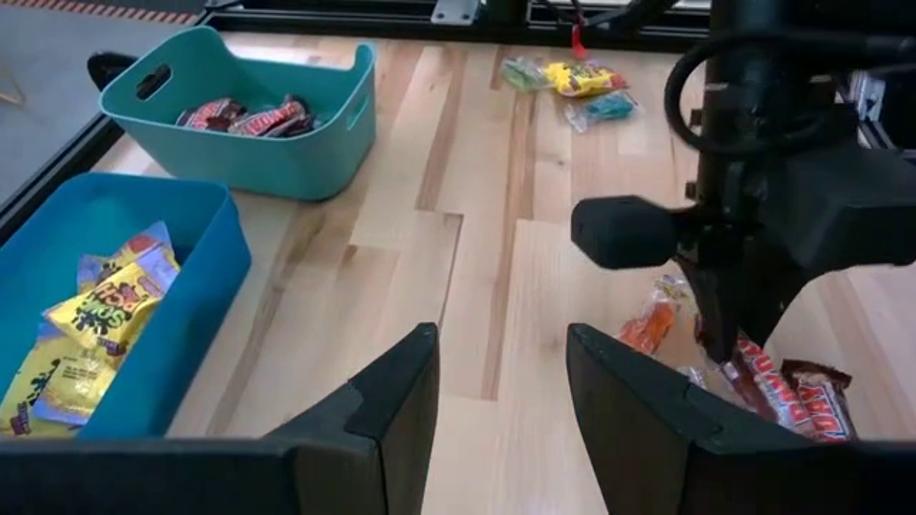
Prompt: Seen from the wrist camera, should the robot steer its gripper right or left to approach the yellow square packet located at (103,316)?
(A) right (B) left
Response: B

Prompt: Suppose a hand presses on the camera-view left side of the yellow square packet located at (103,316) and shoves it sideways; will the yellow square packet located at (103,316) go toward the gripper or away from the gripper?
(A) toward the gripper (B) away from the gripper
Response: A

